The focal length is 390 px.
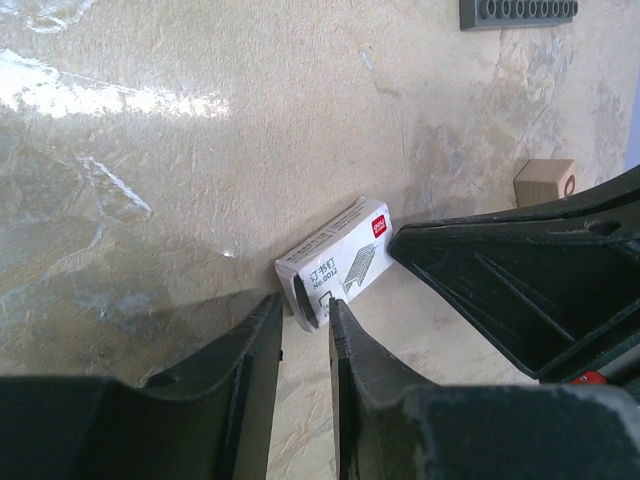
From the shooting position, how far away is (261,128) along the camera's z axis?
0.473ft

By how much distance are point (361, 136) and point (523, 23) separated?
148 mm

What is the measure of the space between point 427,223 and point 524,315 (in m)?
0.06

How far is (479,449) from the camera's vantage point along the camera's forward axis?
30 millimetres

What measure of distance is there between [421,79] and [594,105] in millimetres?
258

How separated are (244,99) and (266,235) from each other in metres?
0.05

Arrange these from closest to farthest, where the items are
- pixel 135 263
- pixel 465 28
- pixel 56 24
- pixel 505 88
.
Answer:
pixel 56 24, pixel 135 263, pixel 465 28, pixel 505 88

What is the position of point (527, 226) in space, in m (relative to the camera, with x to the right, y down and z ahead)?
(0.080, -0.007, 0.153)

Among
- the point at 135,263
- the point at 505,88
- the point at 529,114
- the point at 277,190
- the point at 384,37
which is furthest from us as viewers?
the point at 529,114

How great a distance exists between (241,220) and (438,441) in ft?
0.40

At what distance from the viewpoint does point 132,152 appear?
0.12 meters

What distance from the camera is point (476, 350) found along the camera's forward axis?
11.35 inches

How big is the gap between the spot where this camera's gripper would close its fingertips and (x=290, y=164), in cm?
5.6

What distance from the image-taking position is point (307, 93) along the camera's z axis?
0.15 m

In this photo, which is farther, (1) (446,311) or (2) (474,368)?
(2) (474,368)

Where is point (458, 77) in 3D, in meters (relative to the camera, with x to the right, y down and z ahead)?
(0.073, -0.092, 0.215)

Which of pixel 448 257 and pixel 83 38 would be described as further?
pixel 448 257

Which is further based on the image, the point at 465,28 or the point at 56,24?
the point at 465,28

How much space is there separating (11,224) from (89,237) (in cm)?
1.8

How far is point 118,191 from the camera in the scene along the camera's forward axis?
11.7 cm

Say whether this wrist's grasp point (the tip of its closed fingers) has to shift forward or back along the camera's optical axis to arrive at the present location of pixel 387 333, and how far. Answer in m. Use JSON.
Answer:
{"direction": "forward", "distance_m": 0.067}

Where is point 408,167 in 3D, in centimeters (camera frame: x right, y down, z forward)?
(4.2, -3.9, 20.2)

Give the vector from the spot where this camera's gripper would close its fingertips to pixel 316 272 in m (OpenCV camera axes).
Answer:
(0.004, -0.013, 0.002)

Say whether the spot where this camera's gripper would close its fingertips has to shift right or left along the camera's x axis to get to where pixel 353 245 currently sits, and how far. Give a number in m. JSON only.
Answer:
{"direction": "right", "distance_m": 0.019}

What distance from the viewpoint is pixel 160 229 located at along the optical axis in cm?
12.7

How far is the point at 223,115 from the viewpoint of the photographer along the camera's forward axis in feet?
0.44

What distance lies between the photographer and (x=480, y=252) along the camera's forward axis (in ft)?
0.53
